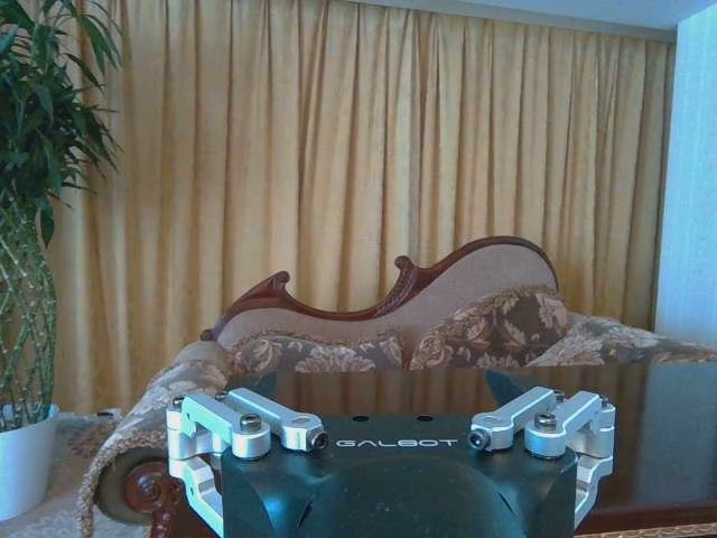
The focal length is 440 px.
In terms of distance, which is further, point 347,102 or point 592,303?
point 592,303

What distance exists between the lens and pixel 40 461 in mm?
1718

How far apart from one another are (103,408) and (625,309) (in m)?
3.279

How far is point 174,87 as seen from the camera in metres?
2.306

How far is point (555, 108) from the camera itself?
9.004 ft

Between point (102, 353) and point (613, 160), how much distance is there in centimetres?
328.2

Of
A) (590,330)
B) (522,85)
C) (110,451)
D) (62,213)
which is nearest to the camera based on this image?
(110,451)

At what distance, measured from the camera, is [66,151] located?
1767 mm

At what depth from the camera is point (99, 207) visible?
2.291 m

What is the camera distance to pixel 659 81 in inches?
112.42

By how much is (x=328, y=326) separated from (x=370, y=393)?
1230mm

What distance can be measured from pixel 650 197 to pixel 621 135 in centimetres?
46.3

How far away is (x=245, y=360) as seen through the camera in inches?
65.77

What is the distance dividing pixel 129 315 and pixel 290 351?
1142mm

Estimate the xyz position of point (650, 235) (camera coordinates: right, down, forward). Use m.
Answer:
(1.944, -0.257, 2.934)

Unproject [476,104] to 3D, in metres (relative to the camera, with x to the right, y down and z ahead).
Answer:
(0.704, -1.022, 2.654)

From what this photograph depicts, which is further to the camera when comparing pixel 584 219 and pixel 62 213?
pixel 584 219

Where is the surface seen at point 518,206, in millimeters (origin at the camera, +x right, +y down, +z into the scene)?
(988, -422, 2753)

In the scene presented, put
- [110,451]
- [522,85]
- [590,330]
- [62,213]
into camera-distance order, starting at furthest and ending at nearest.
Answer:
1. [522,85]
2. [62,213]
3. [590,330]
4. [110,451]

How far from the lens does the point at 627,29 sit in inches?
106.68

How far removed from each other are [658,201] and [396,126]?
6.001 ft

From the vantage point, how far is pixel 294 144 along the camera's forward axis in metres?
2.438

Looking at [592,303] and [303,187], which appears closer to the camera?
[303,187]
